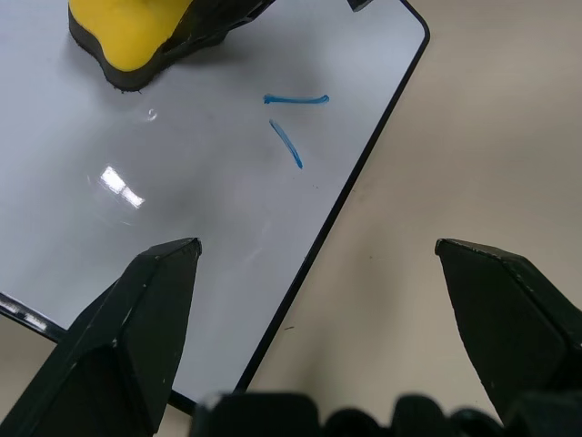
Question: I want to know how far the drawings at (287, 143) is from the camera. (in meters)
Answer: 0.182

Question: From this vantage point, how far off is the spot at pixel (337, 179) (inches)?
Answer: 7.5

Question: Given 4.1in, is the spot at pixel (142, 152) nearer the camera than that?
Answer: No

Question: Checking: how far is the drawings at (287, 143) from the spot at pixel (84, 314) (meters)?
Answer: 0.135

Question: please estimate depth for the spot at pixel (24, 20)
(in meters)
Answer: 0.140

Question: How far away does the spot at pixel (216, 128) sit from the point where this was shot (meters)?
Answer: 0.167

